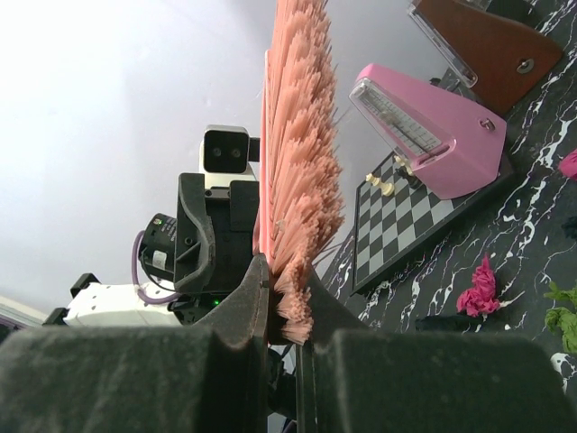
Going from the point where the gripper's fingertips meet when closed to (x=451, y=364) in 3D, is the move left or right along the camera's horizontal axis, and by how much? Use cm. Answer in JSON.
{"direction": "right", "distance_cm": 1.6}

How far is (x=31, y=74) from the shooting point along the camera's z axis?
0.700 metres

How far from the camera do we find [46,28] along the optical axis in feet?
2.250

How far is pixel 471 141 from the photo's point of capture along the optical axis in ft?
1.412

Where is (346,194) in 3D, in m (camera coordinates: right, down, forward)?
(0.135, -0.060, 0.829)

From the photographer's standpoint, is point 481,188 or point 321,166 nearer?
point 321,166

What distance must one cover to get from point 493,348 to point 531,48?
577 millimetres

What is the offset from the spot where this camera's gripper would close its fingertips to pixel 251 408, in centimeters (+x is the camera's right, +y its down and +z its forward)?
(-0.5, 1.5, -8.5)

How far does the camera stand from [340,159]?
0.814m

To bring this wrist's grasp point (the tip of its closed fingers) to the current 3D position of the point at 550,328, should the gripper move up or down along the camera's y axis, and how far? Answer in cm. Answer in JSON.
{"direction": "down", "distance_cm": 7.1}

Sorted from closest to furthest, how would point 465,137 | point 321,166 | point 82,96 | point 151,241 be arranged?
point 321,166, point 151,241, point 465,137, point 82,96

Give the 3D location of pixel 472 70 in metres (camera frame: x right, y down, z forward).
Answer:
(0.258, -0.209, 0.491)

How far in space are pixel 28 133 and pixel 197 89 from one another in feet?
1.179

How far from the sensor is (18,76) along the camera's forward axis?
2.289ft

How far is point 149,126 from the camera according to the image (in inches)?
29.37

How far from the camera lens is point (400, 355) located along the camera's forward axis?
0.107 ft

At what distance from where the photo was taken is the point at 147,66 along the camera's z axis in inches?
28.40

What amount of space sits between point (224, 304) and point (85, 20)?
823 mm

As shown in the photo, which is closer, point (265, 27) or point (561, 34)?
point (561, 34)

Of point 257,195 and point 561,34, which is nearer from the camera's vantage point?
point 257,195

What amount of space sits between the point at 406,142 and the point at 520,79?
18.9cm

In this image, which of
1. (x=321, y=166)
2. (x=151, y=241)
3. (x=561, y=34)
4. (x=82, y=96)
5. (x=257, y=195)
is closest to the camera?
(x=321, y=166)

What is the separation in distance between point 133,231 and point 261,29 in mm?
515

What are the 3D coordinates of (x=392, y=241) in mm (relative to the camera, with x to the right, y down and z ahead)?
(167, 34, 571)

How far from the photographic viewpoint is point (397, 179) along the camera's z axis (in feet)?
2.204

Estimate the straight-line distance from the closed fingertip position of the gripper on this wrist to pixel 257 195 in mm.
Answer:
175

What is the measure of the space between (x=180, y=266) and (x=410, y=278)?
363 millimetres
